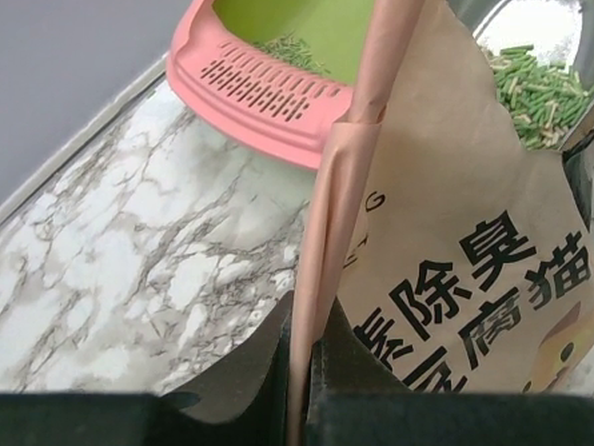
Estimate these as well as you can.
Between the spot at pixel column 371, row 285 and the spot at pixel column 115, row 128, the one that lies farther from the camera is the spot at pixel column 115, row 128.
In camera coordinates, the spot at pixel column 208, row 50 has a depth of 45.8 cm.
The spot at pixel column 577, row 160 is at a depth of 17.3 cm.
The camera's distance to the spot at pixel column 341, row 243 comes out to 10.5 cm.
The scene depth at the spot at pixel column 458, row 215 is 15.9 cm.
Seen from the camera, the spot at pixel column 345, row 229 lies at a depth of 10.6 cm.
